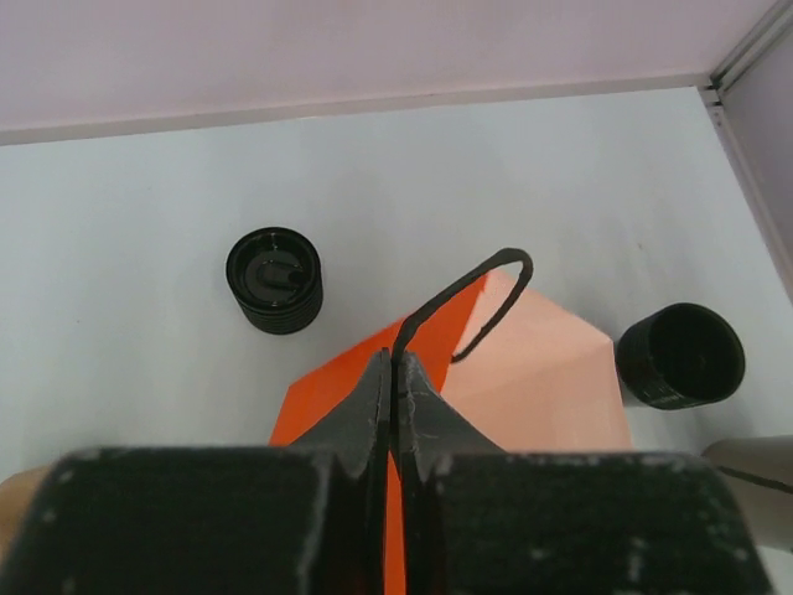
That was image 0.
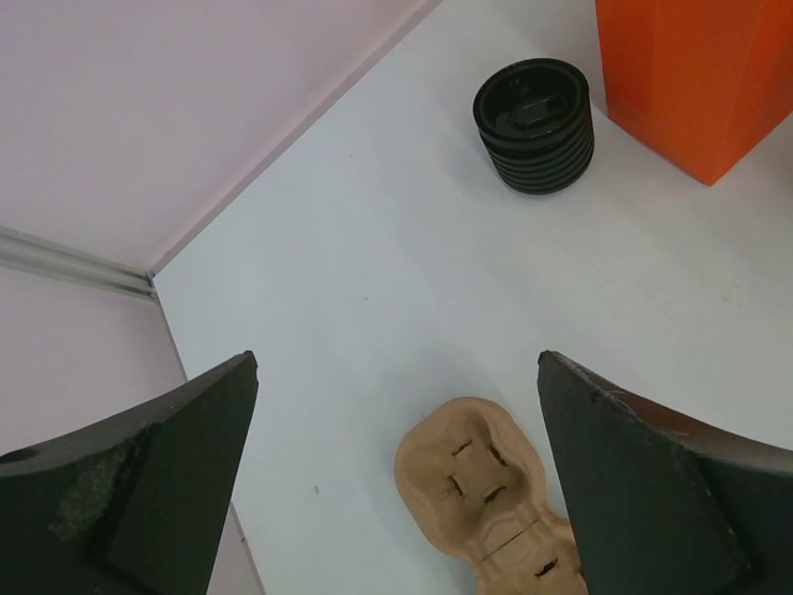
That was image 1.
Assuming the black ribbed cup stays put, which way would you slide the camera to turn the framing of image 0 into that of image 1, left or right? Left
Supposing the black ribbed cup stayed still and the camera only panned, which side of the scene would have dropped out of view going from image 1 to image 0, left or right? Left
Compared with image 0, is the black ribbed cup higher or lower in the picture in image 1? Higher
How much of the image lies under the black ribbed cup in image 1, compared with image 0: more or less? More
